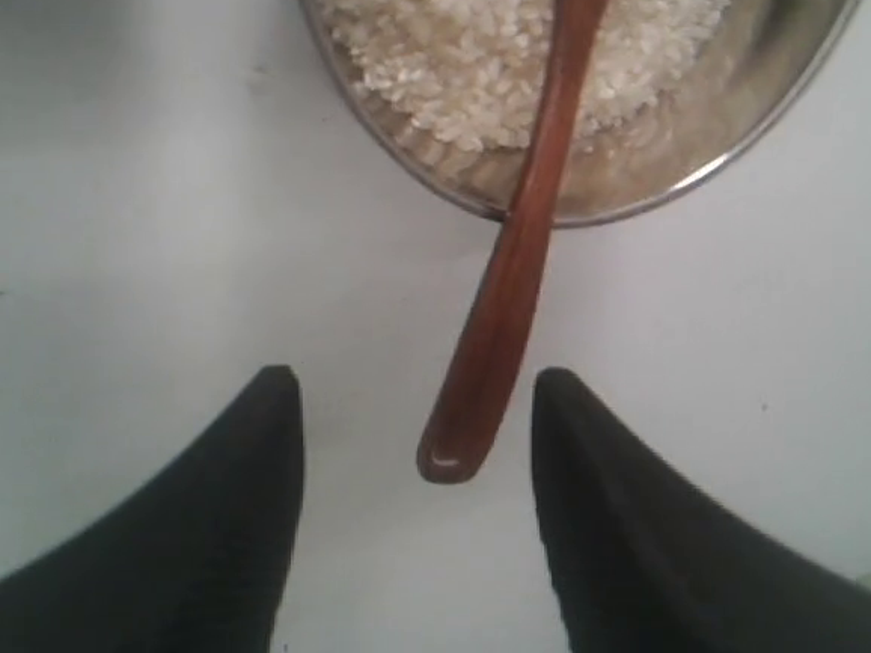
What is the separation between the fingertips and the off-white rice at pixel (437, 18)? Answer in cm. 8.8 centimeters
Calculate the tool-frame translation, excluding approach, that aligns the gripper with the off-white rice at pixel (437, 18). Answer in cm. right 0.5 centimeters; up 6.5 centimeters
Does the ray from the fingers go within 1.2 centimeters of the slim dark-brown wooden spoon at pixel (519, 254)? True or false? false
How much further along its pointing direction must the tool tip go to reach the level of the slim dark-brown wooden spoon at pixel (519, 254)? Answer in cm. 4.1 centimeters
